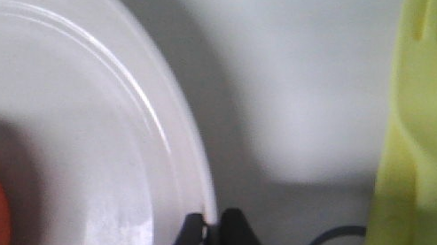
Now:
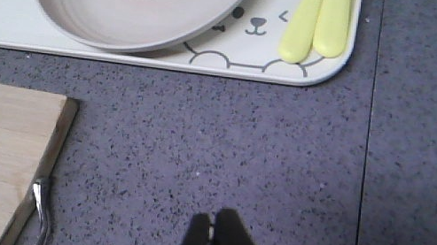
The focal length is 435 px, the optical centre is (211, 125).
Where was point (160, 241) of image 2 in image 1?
out of view
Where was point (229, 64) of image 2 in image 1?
out of view
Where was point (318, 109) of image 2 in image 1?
out of view
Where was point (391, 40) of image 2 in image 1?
out of view
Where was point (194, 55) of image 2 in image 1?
out of view
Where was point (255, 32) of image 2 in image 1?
out of view
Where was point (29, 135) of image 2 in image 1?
out of view
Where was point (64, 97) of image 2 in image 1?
out of view
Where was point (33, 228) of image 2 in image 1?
out of view
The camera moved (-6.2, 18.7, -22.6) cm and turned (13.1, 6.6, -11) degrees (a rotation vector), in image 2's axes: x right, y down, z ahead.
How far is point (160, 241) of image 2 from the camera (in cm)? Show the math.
Same point in image 1: out of view, so can't triangulate
Depth ≈ 28.2 cm
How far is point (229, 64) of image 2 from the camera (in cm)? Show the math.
Same point in image 1: out of view, so can't triangulate
Depth ≈ 32.3 cm
